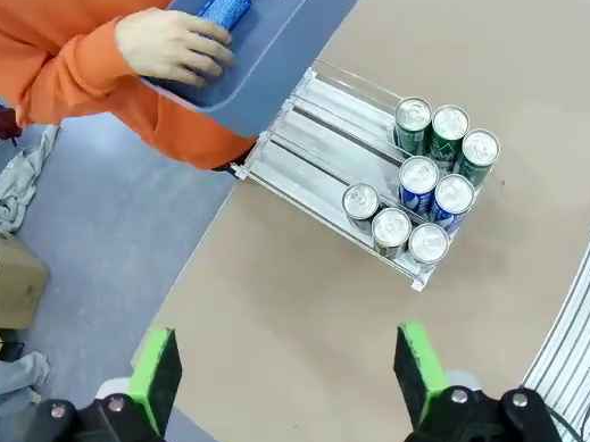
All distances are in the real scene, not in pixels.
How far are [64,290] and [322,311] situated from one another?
1.738 meters

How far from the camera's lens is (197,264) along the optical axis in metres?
0.722

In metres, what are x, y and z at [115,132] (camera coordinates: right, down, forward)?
(-0.949, -0.464, 1.983)

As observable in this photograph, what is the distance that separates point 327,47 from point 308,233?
36.7cm

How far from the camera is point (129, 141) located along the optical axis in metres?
1.945

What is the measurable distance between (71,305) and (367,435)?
1.758m

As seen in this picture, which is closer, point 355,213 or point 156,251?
point 355,213

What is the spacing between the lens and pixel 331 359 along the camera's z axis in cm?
63.1

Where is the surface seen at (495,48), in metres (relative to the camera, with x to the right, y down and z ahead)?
(0.380, -0.322, 0.659)

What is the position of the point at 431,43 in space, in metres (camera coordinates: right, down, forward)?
(0.259, -0.333, 0.693)

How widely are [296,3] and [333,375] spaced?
22.51 inches

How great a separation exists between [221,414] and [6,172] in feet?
7.146

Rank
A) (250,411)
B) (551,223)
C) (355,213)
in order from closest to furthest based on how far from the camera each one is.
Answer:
(355,213)
(551,223)
(250,411)

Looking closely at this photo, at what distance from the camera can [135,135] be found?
76.48 inches

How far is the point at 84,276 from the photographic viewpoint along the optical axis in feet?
6.040

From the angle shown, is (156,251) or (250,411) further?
(156,251)

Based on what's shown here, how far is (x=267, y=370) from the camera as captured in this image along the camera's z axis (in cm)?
65.1

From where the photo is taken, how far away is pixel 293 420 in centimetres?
62.3

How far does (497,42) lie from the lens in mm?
659

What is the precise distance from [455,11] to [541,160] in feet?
1.115

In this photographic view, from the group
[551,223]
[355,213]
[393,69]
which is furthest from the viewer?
[393,69]

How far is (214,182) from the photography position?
1776mm

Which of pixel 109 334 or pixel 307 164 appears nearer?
pixel 307 164
